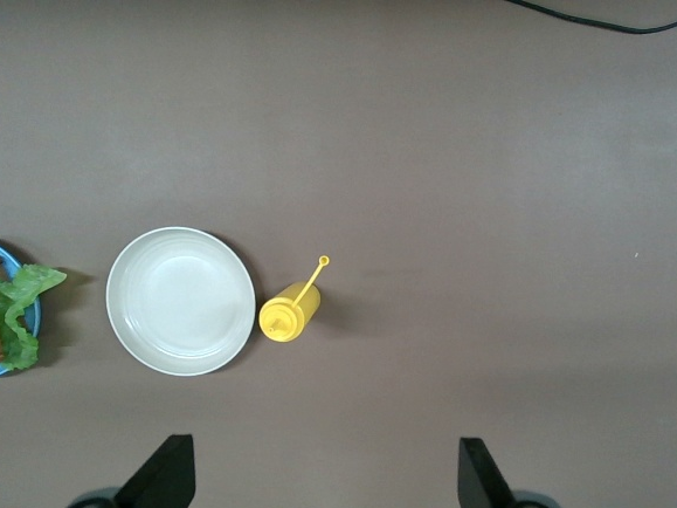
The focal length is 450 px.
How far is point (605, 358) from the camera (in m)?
0.602
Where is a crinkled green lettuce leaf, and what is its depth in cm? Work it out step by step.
Pixel: (13, 295)
Edge pixels: (2, 349), (31, 265)
Apparent size = sqrt((31 - 2)^2 + (349 - 265)^2) = 89 px
True size ≈ 12.1 cm
Distance from the camera = focal length * true size / apparent size = 450 * 12.1 / 89 = 61.2 cm
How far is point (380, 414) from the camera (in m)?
0.623
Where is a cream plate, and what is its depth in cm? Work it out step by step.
Pixel: (179, 289)
Edge pixels: (106, 301), (254, 301)
Apparent size = 254 - 106 = 148 px
True size ≈ 19.7 cm
Distance from the camera = focal length * true size / apparent size = 450 * 19.7 / 148 = 59.9 cm
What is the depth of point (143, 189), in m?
0.592
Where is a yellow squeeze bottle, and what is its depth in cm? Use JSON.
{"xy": [285, 313], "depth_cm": 45.6}
